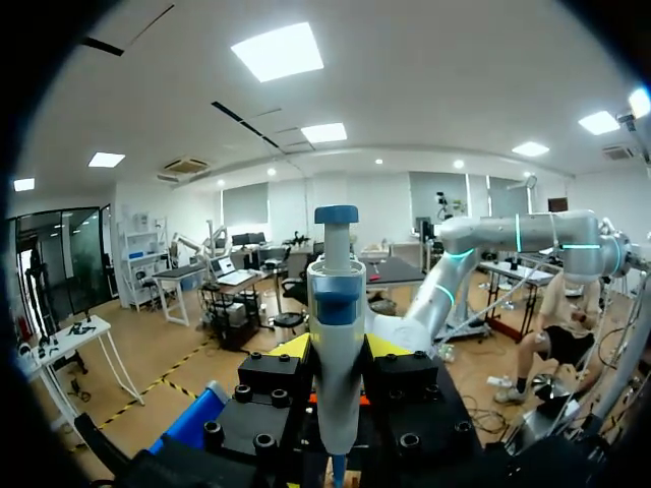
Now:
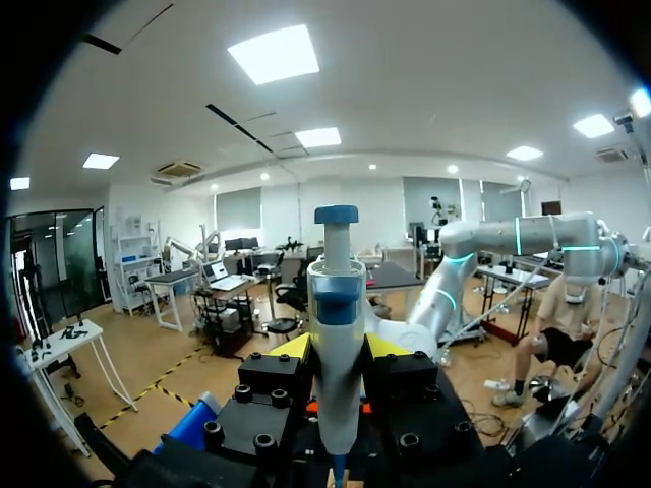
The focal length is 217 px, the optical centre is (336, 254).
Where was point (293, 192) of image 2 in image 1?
[300, 187]
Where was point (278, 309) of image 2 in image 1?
[284, 303]
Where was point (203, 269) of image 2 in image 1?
[211, 265]
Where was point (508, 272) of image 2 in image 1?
[513, 269]
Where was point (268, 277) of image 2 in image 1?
[274, 271]
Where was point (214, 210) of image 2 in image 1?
[220, 206]
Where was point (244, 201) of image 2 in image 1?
[251, 197]
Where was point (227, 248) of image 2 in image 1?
[234, 243]
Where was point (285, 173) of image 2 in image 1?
[291, 168]
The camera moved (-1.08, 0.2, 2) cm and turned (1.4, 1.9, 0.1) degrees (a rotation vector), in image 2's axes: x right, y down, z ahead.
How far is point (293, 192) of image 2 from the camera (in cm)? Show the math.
In image 1: (300, 187)
Lens distortion: small
With the camera's turn undone = (300, 187) rotated by (-1.4, -1.9, -0.1) degrees = (293, 192)
Shift in x = 293 - 293 = 0 px, too small to triangulate
Depth by eye: about 527.9 cm
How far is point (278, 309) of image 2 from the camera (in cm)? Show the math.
In image 1: (284, 303)
Lens distortion: small
With the camera's turn undone = (284, 303) rotated by (-1.4, -1.9, -0.1) degrees = (276, 309)
Shift in x = 276 - 278 = -2 px, too small to triangulate
Depth by eye: about 325.5 cm
